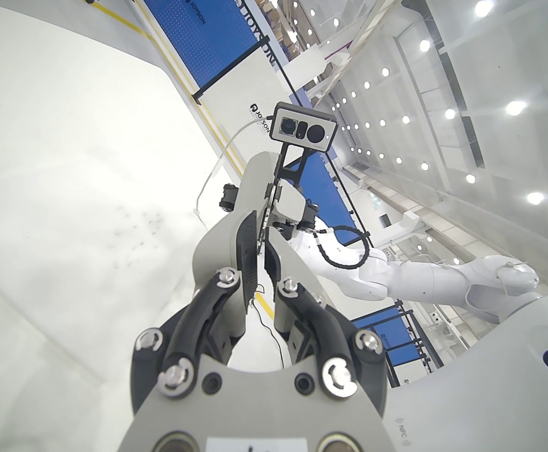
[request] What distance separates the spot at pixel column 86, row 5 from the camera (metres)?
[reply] 1.48 m.
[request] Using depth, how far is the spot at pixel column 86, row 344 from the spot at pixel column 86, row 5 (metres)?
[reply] 2.59 m.
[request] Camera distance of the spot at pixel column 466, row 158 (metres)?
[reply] 4.36 m.
